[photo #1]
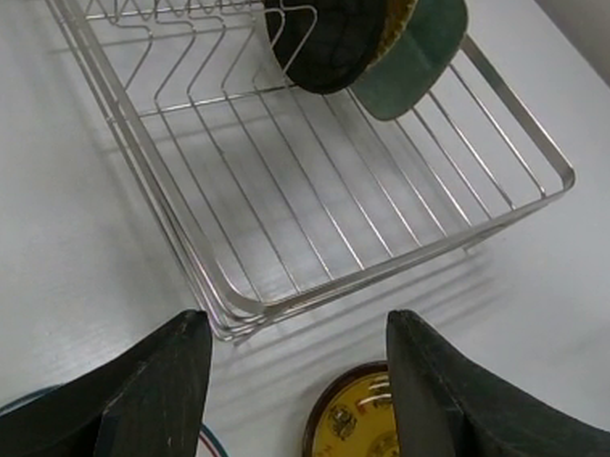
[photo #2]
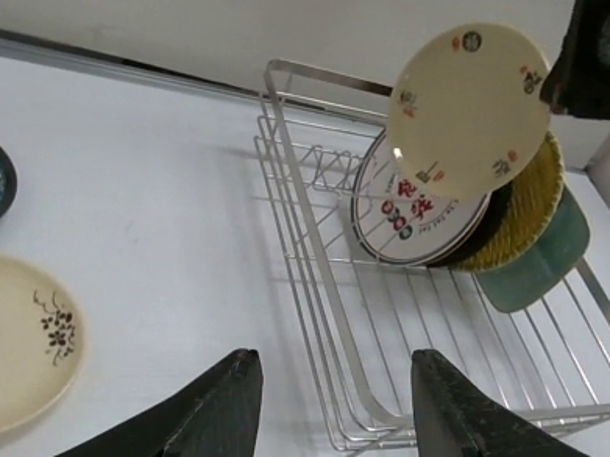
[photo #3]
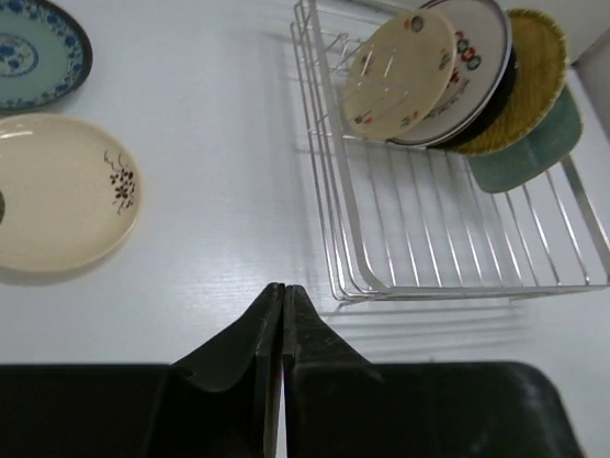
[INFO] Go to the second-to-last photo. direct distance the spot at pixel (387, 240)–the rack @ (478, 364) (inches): 6
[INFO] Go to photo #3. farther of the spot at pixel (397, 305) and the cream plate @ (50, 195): spot at pixel (397, 305)
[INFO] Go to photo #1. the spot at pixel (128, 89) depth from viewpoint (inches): 21
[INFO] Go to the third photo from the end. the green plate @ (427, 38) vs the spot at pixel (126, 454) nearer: spot at pixel (126, 454)
